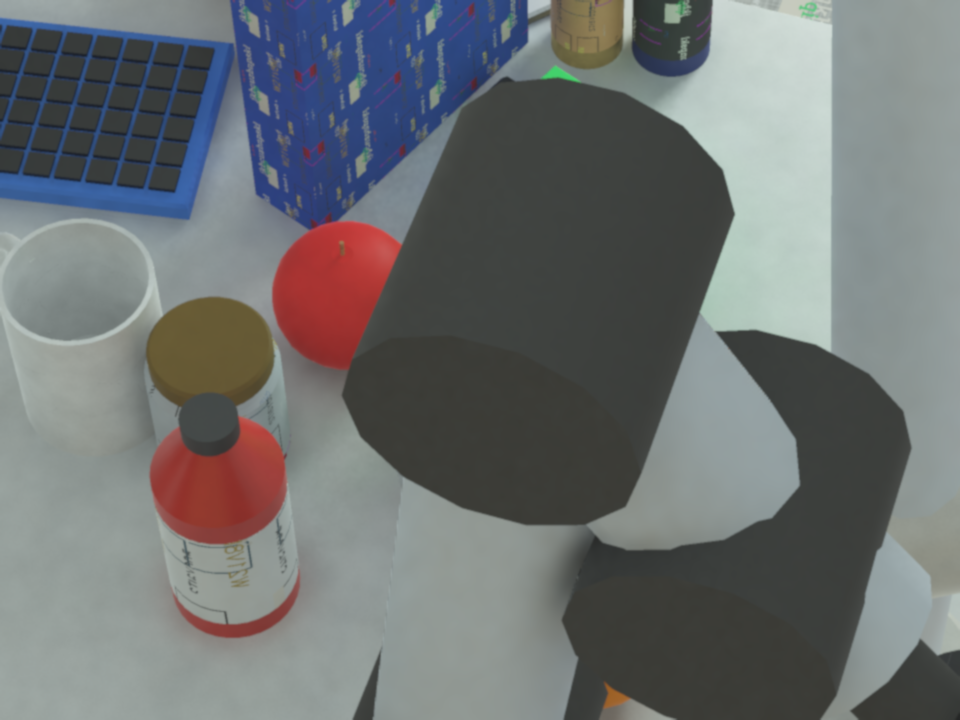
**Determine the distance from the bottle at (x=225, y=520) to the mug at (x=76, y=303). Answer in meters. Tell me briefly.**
Around 0.23 m, point to point.

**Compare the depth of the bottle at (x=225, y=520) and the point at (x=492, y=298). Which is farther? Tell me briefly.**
The bottle at (x=225, y=520), I'd say.

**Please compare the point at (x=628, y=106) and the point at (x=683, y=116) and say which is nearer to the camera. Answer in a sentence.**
That's the point at (x=628, y=106).

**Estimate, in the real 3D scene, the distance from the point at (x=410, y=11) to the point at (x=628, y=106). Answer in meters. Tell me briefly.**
Straight line: 0.66 m.

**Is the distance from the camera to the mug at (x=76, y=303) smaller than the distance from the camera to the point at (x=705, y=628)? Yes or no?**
no

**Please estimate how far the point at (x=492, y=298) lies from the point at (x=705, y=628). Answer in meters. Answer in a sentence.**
That's roughly 0.19 m.

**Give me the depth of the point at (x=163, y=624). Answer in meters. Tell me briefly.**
Somewhere near 1.63 m.

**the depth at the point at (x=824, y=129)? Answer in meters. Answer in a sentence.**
It's about 1.82 m away.

